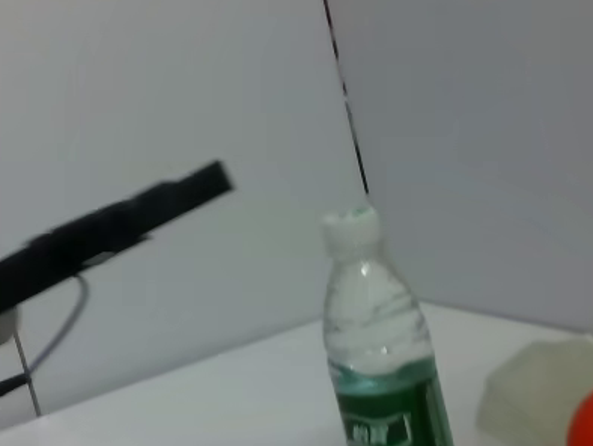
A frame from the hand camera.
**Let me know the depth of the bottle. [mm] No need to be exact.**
498 mm.

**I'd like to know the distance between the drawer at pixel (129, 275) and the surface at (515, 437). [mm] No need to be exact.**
Not in view.

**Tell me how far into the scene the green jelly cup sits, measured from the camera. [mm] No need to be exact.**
Not found.

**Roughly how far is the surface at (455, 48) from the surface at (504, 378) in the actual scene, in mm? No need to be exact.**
367 mm.

